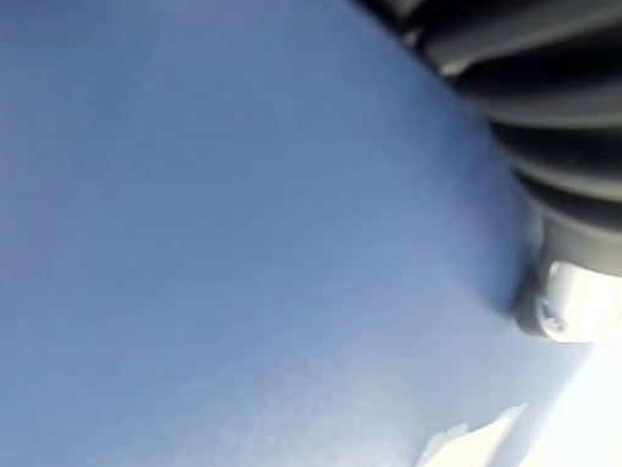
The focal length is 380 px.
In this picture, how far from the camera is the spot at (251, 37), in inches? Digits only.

2.7

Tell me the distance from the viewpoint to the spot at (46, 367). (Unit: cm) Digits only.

6.3

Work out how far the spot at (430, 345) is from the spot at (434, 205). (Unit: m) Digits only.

0.043

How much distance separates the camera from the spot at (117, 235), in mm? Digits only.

65

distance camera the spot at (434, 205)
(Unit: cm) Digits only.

9.7

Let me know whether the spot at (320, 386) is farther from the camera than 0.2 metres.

No

